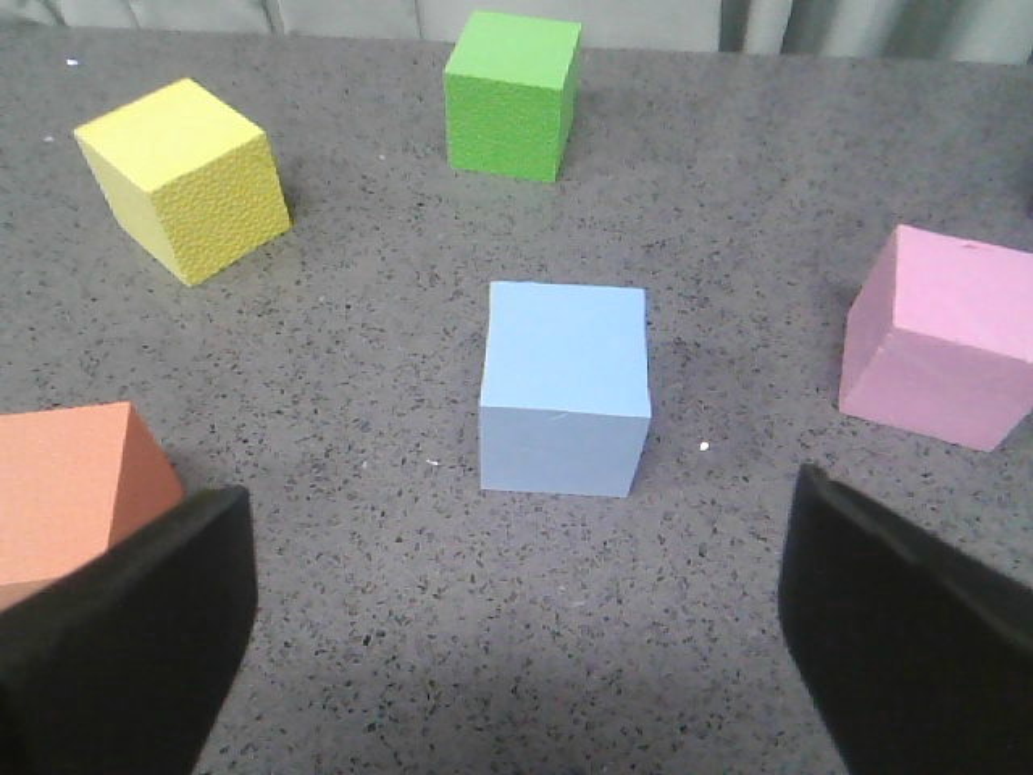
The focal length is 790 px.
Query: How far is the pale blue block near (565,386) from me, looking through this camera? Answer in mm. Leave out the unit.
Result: 276
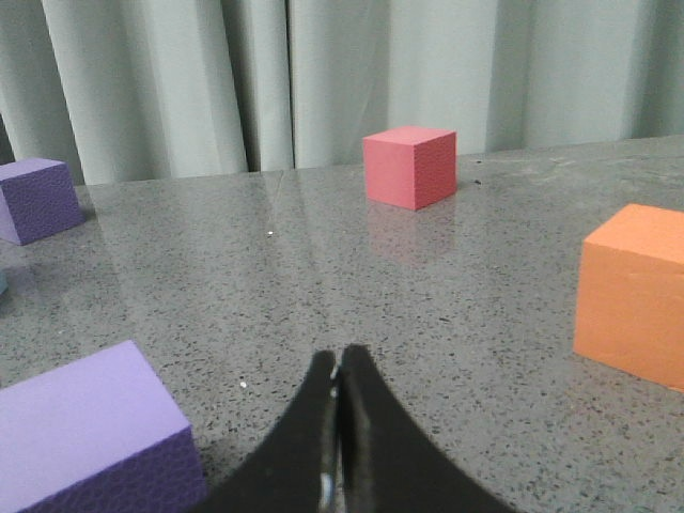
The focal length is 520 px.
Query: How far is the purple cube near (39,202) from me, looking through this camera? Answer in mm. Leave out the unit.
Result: 470
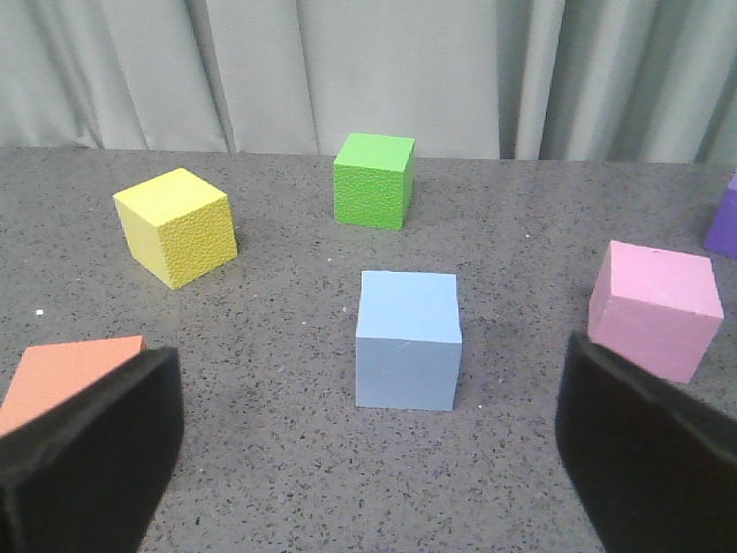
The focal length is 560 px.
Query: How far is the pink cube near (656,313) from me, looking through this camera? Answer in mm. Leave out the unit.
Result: 340
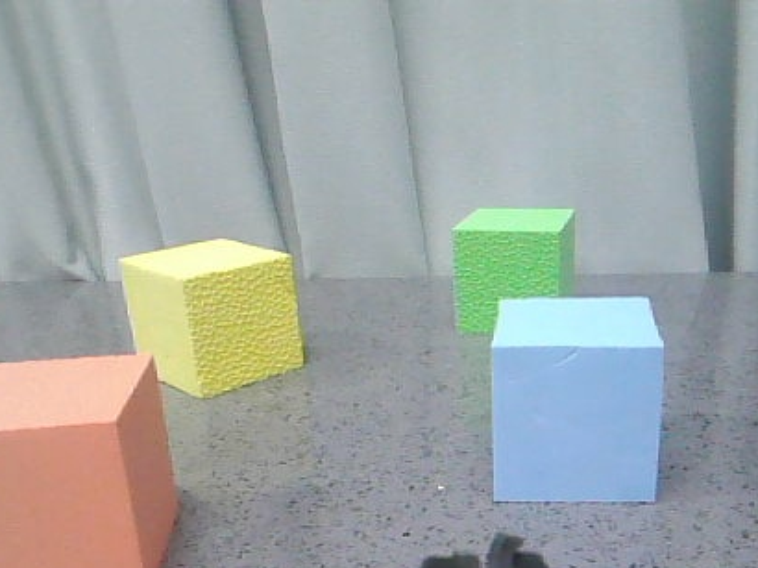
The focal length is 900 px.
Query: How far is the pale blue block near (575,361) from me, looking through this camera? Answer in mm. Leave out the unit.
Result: 312
